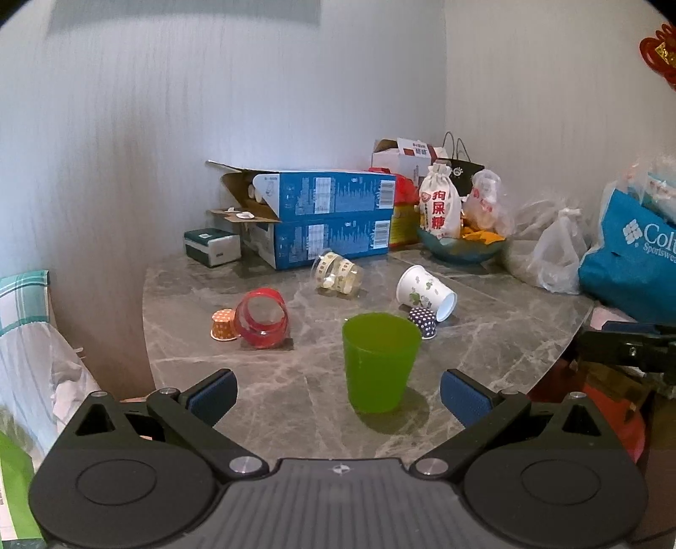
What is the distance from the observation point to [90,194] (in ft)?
1.758

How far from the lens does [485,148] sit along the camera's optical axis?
974mm

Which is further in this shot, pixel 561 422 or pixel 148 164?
pixel 148 164

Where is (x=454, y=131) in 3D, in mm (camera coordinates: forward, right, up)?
(1055, 461, 663)

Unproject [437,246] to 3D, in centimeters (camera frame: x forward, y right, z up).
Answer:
(69.7, 22.9, 12.3)

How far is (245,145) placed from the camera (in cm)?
72.2

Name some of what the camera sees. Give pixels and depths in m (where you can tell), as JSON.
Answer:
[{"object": "tissue box", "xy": [211, 247], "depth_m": 0.637}, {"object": "patterned clear cup", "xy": [338, 273]}, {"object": "blue bag", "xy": [630, 258]}, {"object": "orange dotted cup", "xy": [223, 324], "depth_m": 0.392}, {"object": "grey marble table", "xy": [486, 351], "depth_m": 0.392}, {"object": "white pouch", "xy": [439, 204], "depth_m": 0.675}]

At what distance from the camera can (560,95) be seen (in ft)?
2.189

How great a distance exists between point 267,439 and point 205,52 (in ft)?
2.741

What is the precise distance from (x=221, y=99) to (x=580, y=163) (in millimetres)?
1057

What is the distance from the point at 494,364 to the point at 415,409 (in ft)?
0.467

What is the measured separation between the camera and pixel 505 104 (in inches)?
33.41

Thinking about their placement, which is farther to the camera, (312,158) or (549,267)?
(312,158)

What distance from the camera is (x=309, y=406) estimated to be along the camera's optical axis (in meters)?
0.299

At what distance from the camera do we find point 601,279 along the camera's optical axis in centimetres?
51.7

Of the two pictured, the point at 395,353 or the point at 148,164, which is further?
the point at 148,164

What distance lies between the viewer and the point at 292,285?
57.6 centimetres

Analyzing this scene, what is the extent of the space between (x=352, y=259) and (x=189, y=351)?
450mm
